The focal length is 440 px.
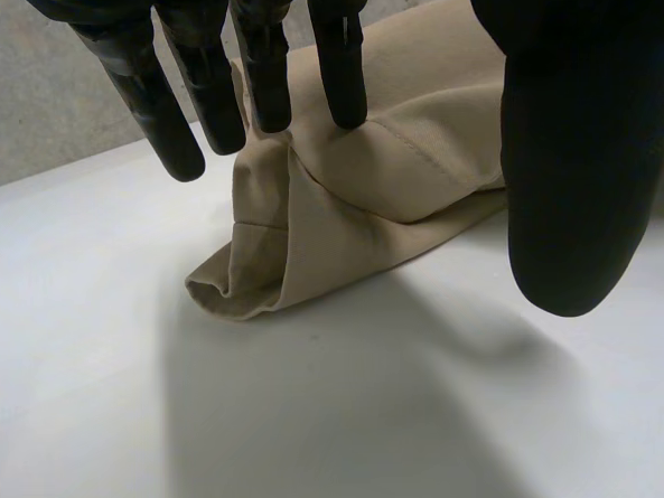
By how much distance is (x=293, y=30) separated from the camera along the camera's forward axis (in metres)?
0.64

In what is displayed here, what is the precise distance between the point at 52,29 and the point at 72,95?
0.256 feet

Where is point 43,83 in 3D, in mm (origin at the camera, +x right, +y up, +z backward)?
(-370, 213, -568)

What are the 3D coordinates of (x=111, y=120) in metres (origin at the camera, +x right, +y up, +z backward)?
(-0.303, 0.177, -0.608)

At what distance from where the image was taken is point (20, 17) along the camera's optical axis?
535mm

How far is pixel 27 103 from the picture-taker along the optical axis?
57.1 centimetres

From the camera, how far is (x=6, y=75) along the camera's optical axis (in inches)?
21.77

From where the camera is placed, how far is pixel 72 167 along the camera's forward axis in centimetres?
56.8

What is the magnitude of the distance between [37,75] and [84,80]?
5.2 cm

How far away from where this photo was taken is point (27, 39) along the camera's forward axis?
1.790ft

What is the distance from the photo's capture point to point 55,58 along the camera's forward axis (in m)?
0.56

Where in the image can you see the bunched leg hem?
[319,223]

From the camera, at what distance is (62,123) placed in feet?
1.94
